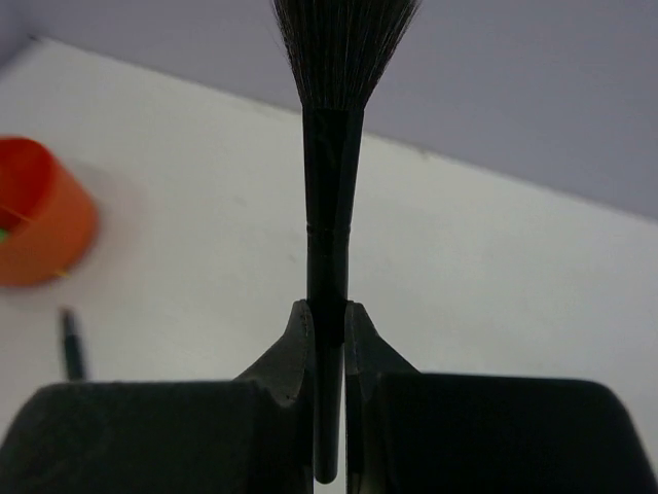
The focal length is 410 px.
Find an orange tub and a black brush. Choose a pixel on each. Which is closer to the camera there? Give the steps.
Orange tub: pixel (48, 216), depth ≈ 39.3 cm
Black brush: pixel (341, 41), depth ≈ 10.7 cm
Compare the depths: 10.7 < 39.3
Closer: black brush
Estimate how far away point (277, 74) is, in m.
0.53
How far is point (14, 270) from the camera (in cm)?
39.4
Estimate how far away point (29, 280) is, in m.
0.42
